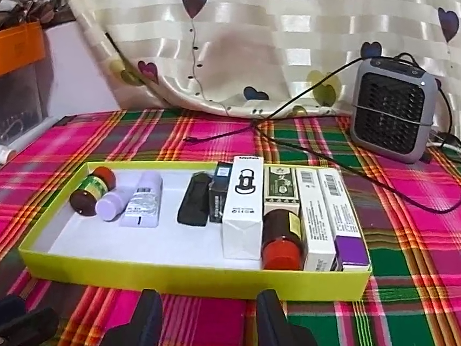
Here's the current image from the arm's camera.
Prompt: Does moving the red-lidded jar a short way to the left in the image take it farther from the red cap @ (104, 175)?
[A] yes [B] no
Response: B

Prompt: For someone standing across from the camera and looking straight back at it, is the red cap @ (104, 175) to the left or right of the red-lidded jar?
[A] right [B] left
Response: A

